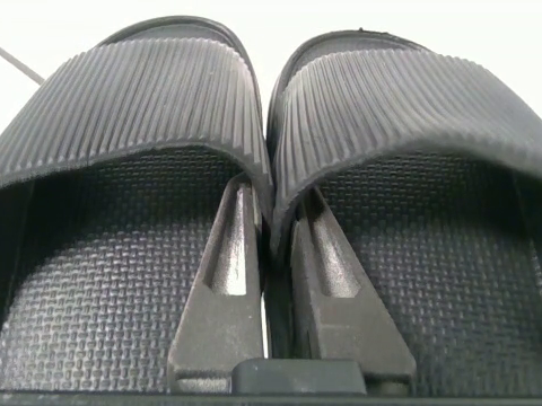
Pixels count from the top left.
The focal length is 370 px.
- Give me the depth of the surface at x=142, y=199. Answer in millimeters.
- ~164 millimeters
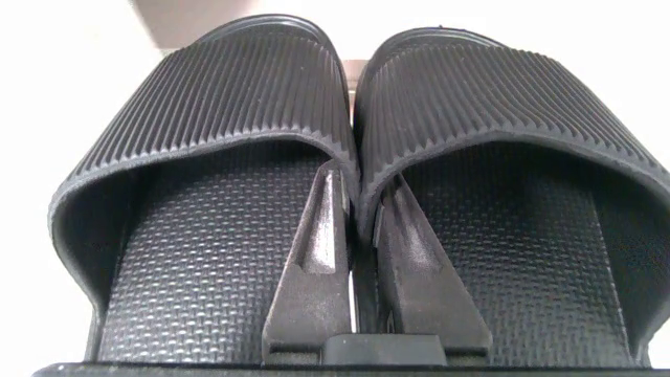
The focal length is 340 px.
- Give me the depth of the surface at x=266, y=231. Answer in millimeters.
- ~132 millimeters
